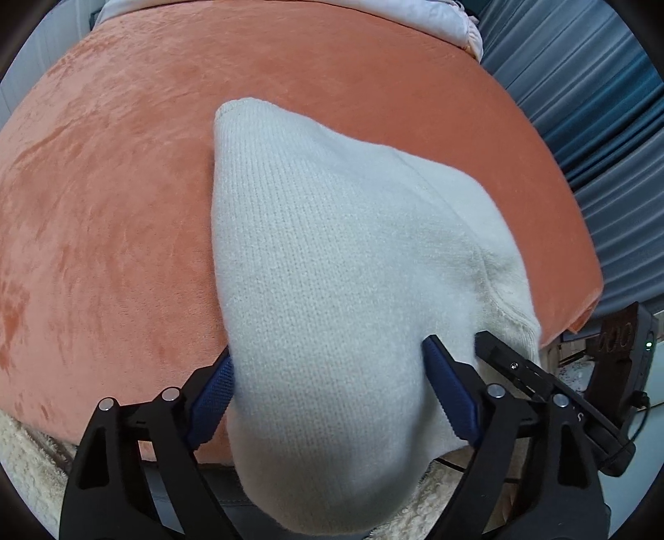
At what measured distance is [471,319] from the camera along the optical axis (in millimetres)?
167

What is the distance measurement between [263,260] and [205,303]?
0.274 feet

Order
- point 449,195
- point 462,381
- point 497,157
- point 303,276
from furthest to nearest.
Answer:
point 497,157 → point 449,195 → point 303,276 → point 462,381

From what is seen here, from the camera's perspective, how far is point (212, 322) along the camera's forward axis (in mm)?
163

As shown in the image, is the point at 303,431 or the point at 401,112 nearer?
the point at 303,431

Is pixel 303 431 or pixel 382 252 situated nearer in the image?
pixel 303 431

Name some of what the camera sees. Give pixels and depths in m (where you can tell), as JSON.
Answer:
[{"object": "cream knitted sweater", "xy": [332, 266], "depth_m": 0.115}, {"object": "orange velvet bed", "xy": [104, 208]}]

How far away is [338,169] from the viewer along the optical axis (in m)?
0.149

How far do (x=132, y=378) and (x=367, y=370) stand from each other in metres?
0.162

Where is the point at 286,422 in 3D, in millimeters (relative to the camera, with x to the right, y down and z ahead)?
(-18, 62, 92)

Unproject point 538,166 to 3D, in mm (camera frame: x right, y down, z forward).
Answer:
(606, -306, 523)

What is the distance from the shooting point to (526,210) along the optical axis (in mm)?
372

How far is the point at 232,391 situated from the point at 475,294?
170 millimetres

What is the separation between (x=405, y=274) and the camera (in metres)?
0.135

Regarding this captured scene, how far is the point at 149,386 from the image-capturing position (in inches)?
5.22

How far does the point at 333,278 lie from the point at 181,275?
12.2cm

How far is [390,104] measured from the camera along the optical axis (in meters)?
0.324

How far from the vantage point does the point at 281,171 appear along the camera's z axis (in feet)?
0.429
